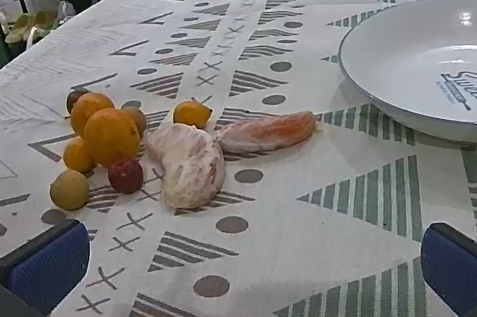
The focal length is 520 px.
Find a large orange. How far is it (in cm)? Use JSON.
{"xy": [111, 135], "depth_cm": 35.0}
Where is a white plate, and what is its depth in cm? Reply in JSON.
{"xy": [471, 70], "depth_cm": 39.2}
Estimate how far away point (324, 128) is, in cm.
36.5
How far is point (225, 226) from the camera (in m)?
0.296
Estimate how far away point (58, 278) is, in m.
0.114
